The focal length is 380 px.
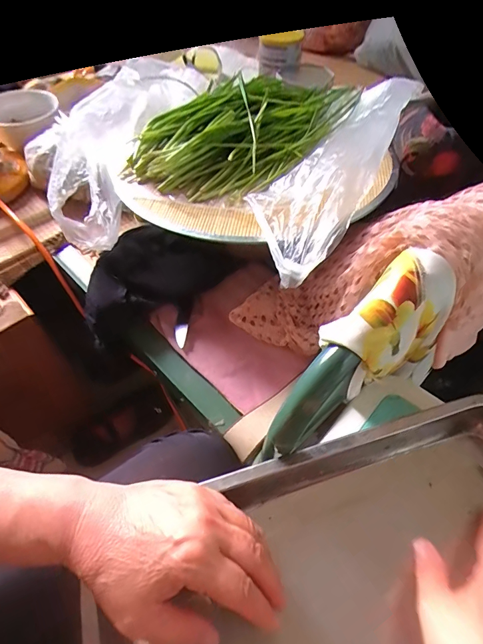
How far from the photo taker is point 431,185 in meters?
0.410

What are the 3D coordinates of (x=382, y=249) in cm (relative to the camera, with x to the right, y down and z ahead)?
(13.1, -6.7, 34.8)

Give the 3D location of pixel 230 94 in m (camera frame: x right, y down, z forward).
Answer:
(-0.015, -0.303, 0.500)

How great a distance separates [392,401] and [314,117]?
1.243 ft

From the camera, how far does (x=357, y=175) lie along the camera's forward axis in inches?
14.27

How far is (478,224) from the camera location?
13.02 inches

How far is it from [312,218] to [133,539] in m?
0.303

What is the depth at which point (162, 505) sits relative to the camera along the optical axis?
0.262 m

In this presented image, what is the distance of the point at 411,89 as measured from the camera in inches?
16.47

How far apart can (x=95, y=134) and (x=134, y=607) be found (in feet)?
1.778

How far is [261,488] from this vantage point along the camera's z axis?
1.061 ft

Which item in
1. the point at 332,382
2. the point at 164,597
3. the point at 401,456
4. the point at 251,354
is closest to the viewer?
the point at 164,597

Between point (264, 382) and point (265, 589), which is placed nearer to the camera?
point (265, 589)

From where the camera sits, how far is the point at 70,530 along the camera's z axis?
243 mm

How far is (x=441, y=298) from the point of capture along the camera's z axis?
0.309 metres

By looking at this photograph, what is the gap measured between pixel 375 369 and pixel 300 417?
71mm

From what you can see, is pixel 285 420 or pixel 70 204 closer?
pixel 285 420

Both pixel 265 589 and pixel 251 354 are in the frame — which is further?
pixel 251 354

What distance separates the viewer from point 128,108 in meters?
0.538

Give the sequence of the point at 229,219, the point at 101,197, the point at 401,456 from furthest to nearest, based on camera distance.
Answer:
the point at 101,197 > the point at 229,219 > the point at 401,456

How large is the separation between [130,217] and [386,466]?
0.504 meters

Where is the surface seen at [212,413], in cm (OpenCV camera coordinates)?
(-3.4, 10.7, 43.8)

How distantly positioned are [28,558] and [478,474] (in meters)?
0.369
